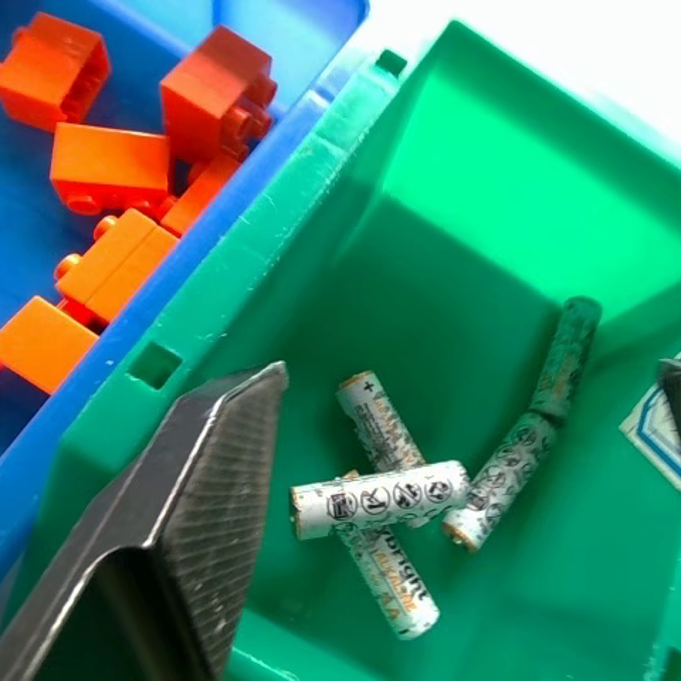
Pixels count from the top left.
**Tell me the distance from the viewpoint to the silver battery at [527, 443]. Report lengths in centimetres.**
The camera is 19 cm from the silver battery at [527, 443].

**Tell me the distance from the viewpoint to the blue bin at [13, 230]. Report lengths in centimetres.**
The camera is 17 cm from the blue bin at [13, 230].

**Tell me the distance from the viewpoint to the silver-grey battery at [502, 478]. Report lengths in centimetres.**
The camera is 18 cm from the silver-grey battery at [502, 478].

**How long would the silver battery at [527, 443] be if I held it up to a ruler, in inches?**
Looks like 2 in.

